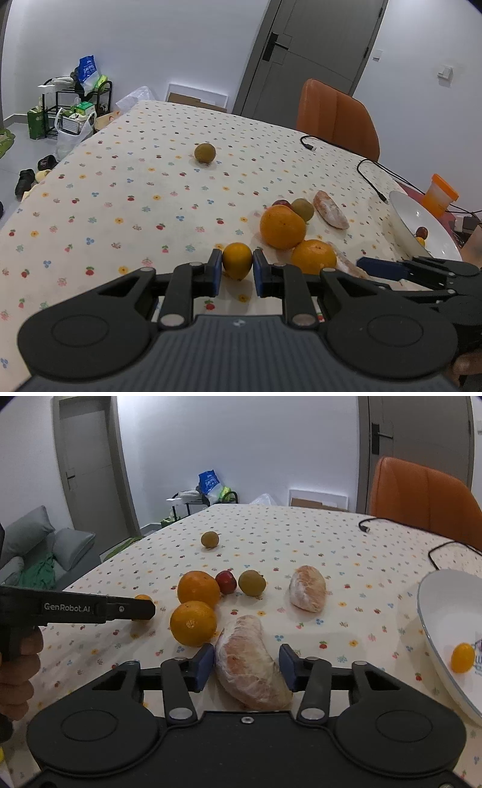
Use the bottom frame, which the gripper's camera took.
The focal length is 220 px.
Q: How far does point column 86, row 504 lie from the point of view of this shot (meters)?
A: 1.894 m
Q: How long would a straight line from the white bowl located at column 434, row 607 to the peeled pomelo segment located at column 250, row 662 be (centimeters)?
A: 18.8 cm
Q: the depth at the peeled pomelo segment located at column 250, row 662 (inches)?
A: 4.6 in
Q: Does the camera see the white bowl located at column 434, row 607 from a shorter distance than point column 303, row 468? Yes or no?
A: Yes
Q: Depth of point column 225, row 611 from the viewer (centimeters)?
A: 22.1 cm
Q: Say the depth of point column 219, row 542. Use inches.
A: 14.0 in
